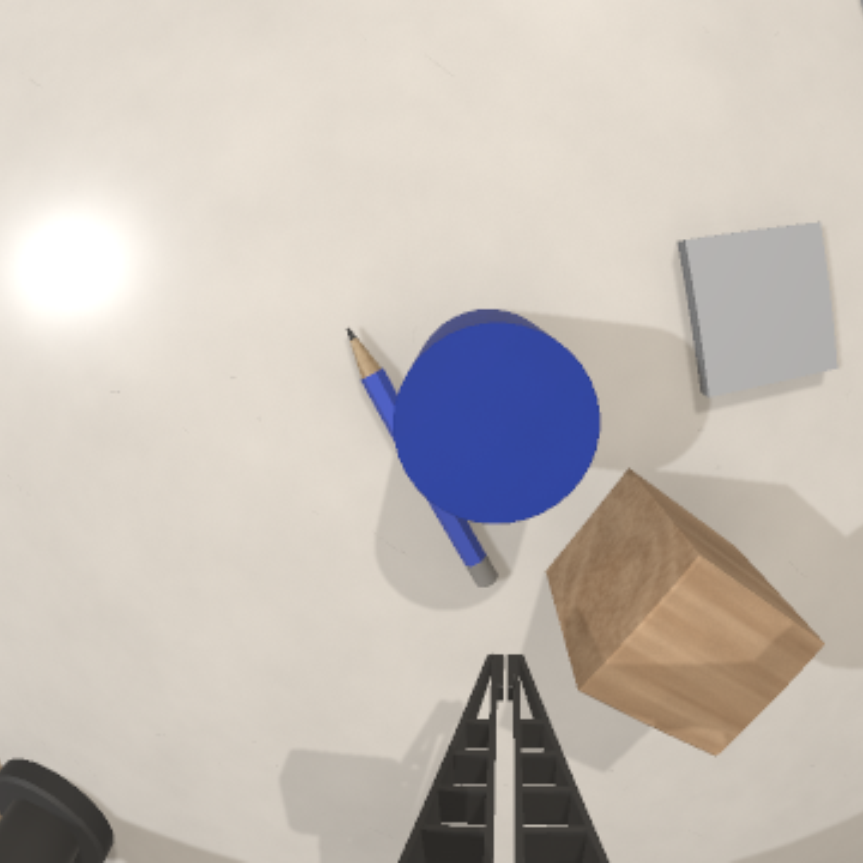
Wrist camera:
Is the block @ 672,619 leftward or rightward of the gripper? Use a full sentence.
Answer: To center on the block @ 672,619, the arm must translate right.
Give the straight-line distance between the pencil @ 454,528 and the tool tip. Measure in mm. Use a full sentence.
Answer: The pencil @ 454,528 sits 68 millimetres from the gripper's fingertips.
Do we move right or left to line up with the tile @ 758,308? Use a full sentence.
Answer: Relative to the gripper, the tile @ 758,308 is on the right.
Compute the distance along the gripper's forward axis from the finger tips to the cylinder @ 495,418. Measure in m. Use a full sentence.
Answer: Measured along the approach axis, the fingertips are short of the cylinder @ 495,418 by 0.010 metres.
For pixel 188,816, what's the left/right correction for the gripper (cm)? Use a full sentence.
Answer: The left/right gap between the gripper fingers and pixel 188,816 measures 18.5 centimetres left.
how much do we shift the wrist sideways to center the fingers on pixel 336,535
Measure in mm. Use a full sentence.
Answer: The side offset from the fingertips to pixel 336,535 works out to 67 millimetres left.
